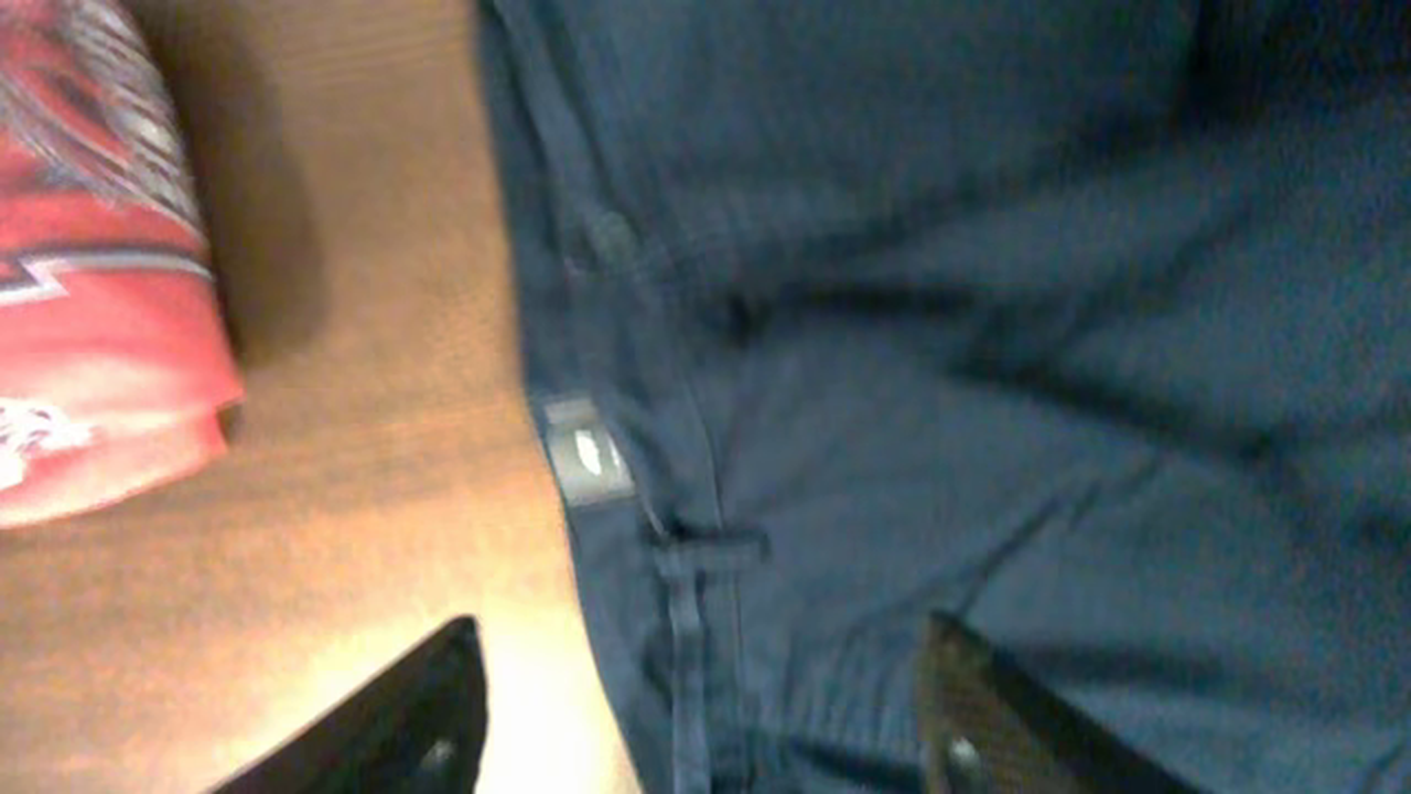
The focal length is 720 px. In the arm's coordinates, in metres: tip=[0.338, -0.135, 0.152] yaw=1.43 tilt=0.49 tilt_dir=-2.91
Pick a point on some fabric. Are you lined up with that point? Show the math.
Fabric: pixel (962, 254)
Where the gripper would land: (793, 493)
Offset right in the picture ≈ 0.057 m
Offset up in the picture ≈ 0.083 m
Picture right, in the arm's axes = (cos(yaw), sin(yaw)) = (cos(1.43), sin(1.43)) = (0.140, 0.990)
Picture up, in the arm's axes = (-sin(yaw), cos(yaw)) = (-0.990, 0.140)
Move = offset right · picture right + offset up · picture up = 0.057 · (0.140, 0.990) + 0.083 · (-0.990, 0.140) = (-0.074, 0.068) m
Target = tip + move = (0.338, -0.135) + (-0.074, 0.068) = (0.264, -0.067) m
Length of the move = √((-0.074)² + 0.068²) = 0.100 m
Lined up (within 0.02 m)? 0.100 ≥ 0.02, so no
